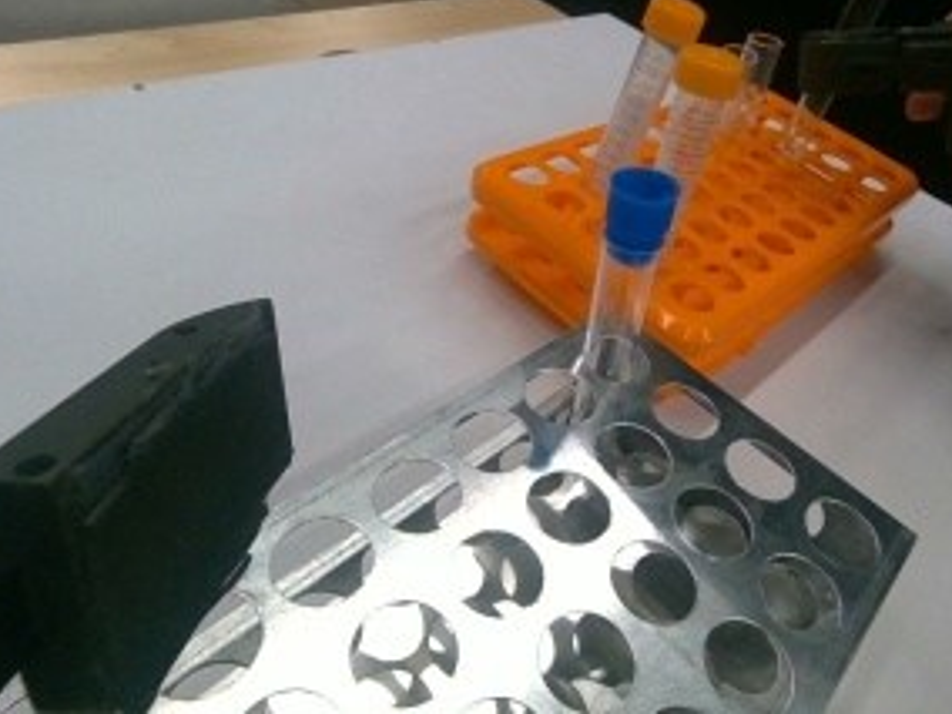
- To be horizontally centred in the wrist-camera photo, does the cap near (641, 199) need to move right or left?
= left
- Would a 30 millimeters gap between the fingers be wide enough for the cap near (641, 199)?
= Yes
- Depth from the camera, the cap near (641, 199) as reference: is the orange rack near (782, 219) farther or closer?
= farther
- Camera stays still; the orange rack near (782, 219) moves. Right or left to be horizontally centred?
= left
